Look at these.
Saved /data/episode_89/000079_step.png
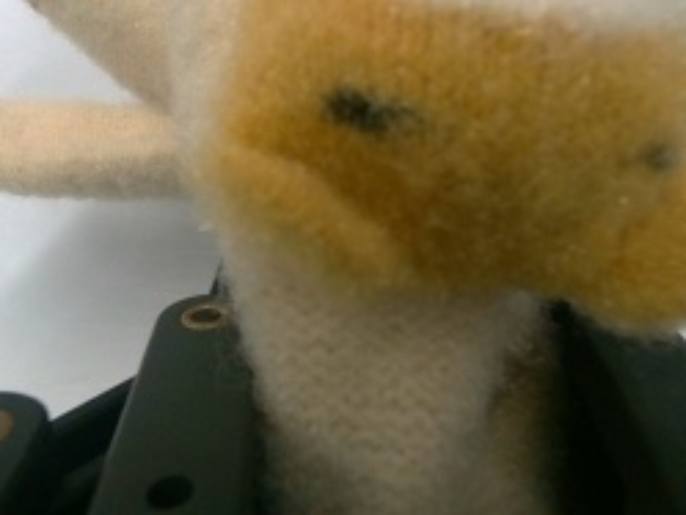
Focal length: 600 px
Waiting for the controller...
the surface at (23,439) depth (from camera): 6.1 centimetres
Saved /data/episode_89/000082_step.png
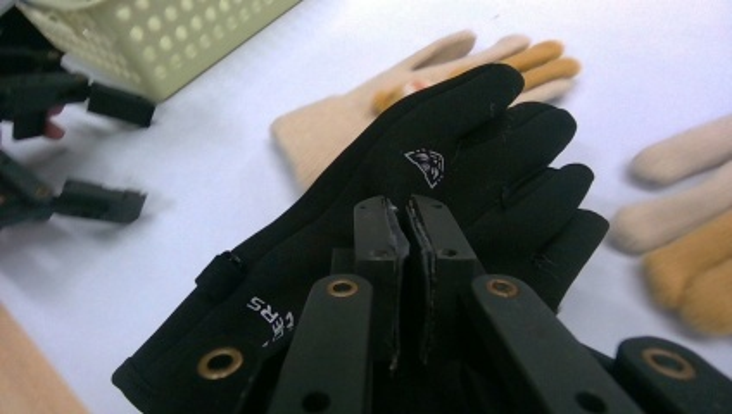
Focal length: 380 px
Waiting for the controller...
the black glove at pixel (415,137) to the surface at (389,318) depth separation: 4.6 centimetres
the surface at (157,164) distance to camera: 26.0 centimetres
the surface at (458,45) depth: 26.6 centimetres
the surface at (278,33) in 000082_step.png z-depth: 33.9 centimetres
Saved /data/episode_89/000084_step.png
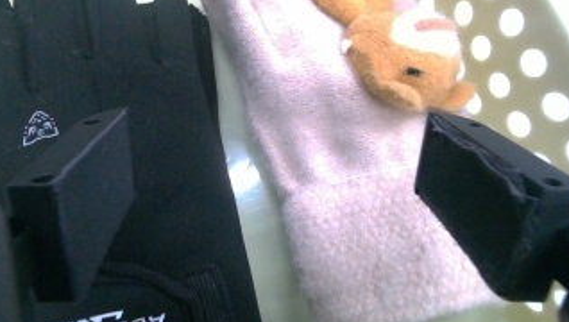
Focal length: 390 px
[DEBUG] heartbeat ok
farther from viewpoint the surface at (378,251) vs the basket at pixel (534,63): The surface at (378,251)
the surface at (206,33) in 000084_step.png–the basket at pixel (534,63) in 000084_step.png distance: 12.7 centimetres
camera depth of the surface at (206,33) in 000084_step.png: 17.4 centimetres
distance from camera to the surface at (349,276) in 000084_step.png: 14.9 centimetres
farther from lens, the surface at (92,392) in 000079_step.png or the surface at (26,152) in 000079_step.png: The surface at (92,392) in 000079_step.png
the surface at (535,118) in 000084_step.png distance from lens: 13.3 centimetres
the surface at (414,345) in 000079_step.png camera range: 6.5 centimetres
